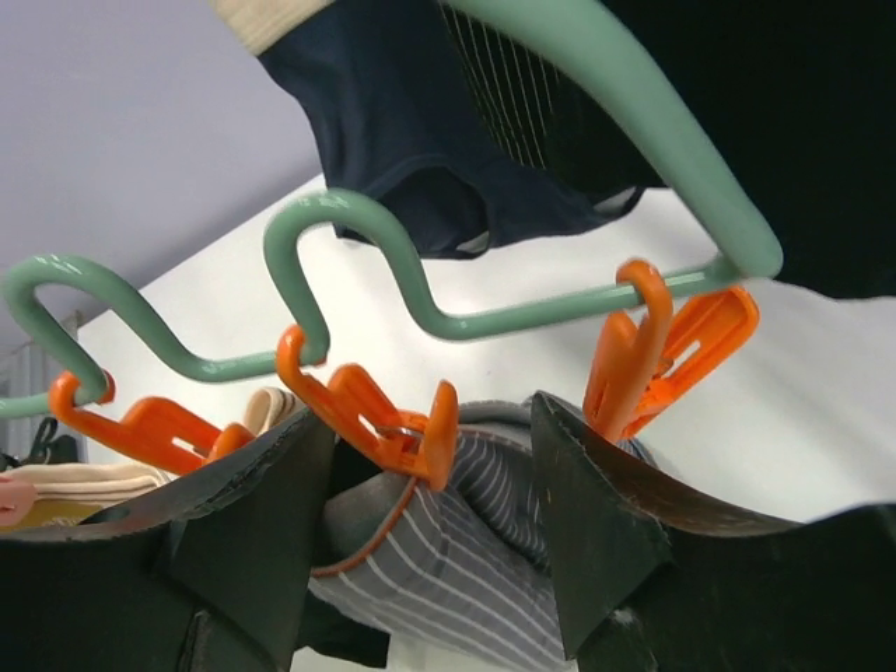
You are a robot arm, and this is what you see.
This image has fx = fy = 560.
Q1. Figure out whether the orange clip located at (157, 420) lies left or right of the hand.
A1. left

